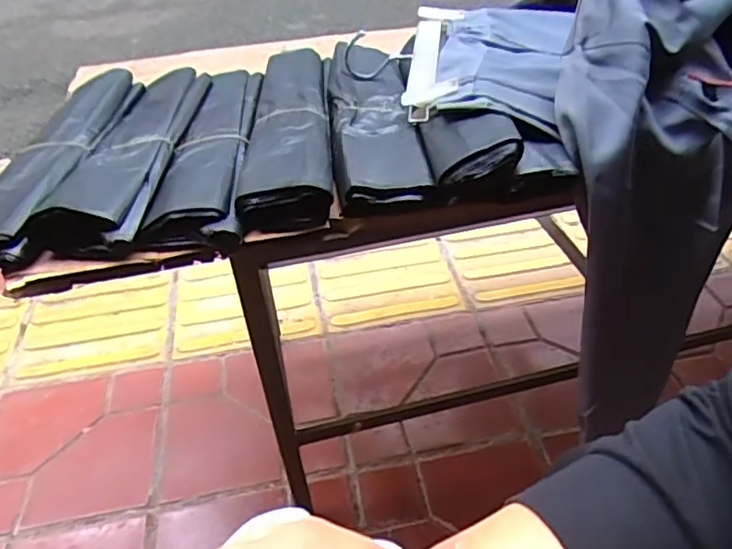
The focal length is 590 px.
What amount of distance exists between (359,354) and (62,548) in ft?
1.852

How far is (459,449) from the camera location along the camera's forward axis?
97.1 cm

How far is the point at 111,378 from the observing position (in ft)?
3.699

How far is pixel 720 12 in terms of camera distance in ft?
1.851

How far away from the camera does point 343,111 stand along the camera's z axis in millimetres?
631

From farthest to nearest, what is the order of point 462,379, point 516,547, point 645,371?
point 462,379 > point 645,371 > point 516,547

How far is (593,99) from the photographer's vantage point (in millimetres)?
543

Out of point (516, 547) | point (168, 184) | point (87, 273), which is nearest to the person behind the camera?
point (516, 547)

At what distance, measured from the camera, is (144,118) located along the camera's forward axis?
657 millimetres

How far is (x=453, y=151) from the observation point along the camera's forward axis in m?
0.528

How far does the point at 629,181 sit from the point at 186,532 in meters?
0.783

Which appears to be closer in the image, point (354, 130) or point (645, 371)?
point (354, 130)

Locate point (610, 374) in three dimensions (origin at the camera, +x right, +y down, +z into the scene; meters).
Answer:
(0.286, 0.117, 0.682)

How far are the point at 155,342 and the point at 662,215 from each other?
3.148 ft

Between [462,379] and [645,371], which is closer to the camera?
[645,371]

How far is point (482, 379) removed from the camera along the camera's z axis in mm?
1130

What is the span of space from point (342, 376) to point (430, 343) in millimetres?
186

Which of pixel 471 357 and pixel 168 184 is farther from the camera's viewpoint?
pixel 471 357

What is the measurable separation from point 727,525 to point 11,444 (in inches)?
43.40

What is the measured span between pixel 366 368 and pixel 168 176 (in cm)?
63.1

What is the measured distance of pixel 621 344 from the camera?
66.4 centimetres

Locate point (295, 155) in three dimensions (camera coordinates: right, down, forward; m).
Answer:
(-0.066, -0.112, 0.554)

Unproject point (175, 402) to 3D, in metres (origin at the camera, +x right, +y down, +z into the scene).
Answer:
(-0.337, 0.226, 1.051)
